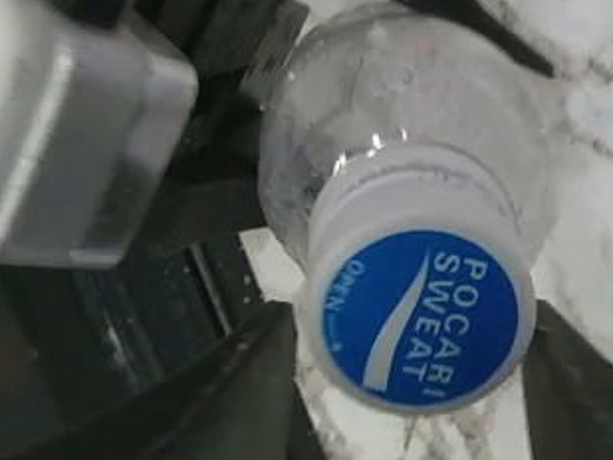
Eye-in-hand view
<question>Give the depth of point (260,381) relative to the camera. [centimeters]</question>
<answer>I'd say 11.9 cm.</answer>
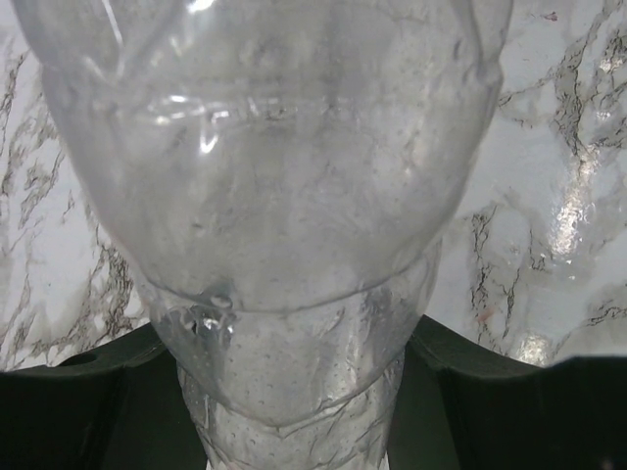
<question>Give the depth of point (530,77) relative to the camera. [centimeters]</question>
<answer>I'd say 27.4 cm.</answer>
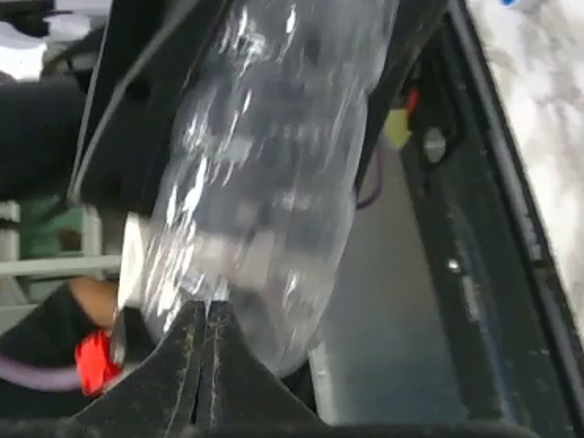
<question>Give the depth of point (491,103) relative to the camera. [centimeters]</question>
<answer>I'd say 45.8 cm.</answer>
